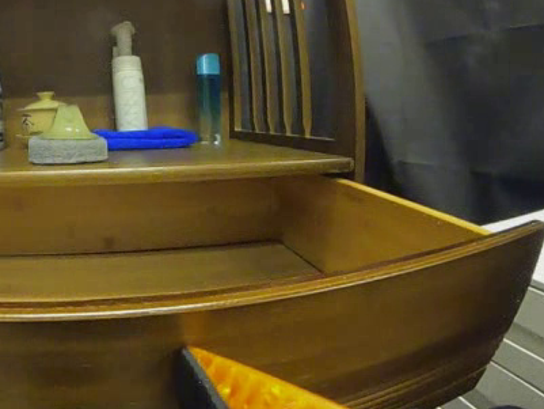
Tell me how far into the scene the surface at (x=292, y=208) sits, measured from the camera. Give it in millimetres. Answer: Roughly 500 millimetres from the viewpoint.
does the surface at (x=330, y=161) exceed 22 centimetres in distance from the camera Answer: yes
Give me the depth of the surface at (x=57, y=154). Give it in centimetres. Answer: That's 34.8 centimetres.
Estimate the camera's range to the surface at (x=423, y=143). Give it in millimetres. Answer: That's 1176 millimetres.
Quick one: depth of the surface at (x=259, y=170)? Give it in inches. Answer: 15.2 inches, roughly.
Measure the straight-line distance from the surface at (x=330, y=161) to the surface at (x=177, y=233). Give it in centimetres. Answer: I'd say 18.8 centimetres.
